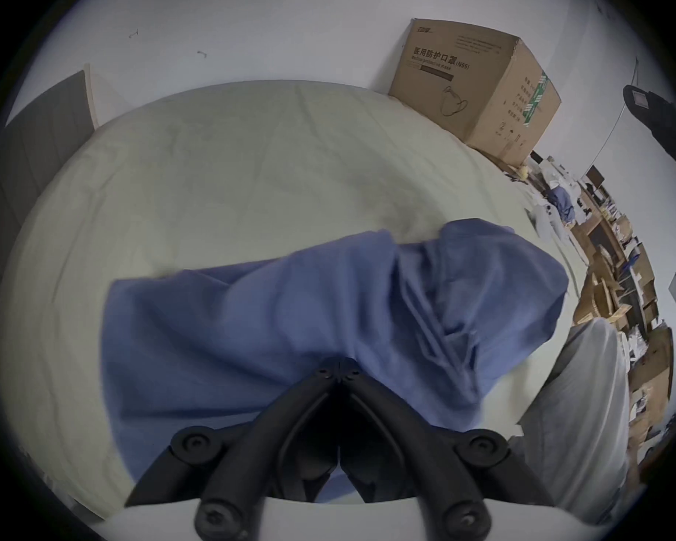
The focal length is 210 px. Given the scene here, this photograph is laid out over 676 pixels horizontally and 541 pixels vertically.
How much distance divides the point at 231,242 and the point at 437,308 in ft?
0.58

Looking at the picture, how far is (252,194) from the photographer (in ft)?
0.65

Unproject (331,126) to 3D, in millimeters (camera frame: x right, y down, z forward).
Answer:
(-14, -270, 333)

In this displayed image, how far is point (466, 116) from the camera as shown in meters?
0.52

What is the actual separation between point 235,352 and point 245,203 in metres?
0.14

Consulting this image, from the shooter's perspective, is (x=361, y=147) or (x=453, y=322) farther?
(x=361, y=147)

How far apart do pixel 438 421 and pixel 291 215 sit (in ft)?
0.69

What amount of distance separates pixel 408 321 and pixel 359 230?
0.319 feet

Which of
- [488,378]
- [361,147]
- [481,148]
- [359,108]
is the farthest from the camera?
[481,148]

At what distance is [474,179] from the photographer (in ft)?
1.18

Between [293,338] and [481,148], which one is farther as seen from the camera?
[481,148]

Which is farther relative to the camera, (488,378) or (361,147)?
(361,147)

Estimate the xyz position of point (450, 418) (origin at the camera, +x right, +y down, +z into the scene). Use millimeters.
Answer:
(80, 106, 111)

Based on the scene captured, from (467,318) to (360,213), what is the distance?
5.63 inches

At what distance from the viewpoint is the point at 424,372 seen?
5.06 inches

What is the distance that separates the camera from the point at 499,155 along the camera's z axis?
2.096 feet

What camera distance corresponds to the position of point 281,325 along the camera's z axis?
12.1 cm

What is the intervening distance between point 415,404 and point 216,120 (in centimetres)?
51.8

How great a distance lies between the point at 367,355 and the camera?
12.8cm

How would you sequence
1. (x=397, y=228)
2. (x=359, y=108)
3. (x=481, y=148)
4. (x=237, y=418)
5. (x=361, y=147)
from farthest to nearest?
1. (x=481, y=148)
2. (x=359, y=108)
3. (x=361, y=147)
4. (x=397, y=228)
5. (x=237, y=418)

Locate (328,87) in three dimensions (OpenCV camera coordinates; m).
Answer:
(-0.041, -0.726, 0.620)

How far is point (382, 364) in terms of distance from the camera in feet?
0.42

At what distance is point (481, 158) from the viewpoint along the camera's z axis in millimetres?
504
